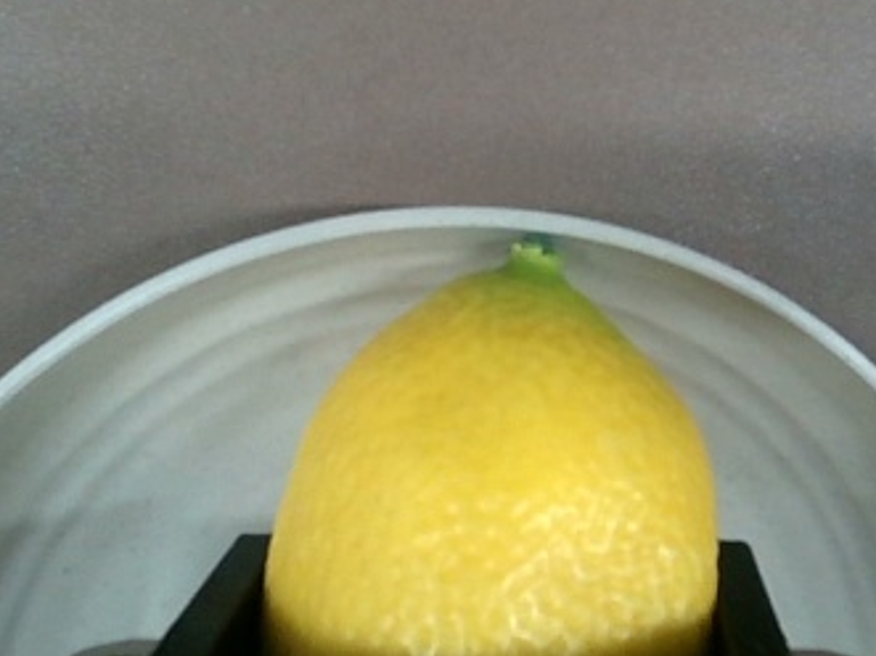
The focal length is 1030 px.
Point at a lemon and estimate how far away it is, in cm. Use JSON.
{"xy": [493, 509], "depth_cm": 11.6}
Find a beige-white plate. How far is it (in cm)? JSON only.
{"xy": [866, 456], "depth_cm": 16.5}
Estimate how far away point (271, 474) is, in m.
0.165
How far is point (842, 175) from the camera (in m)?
0.183
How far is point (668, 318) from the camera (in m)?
0.164
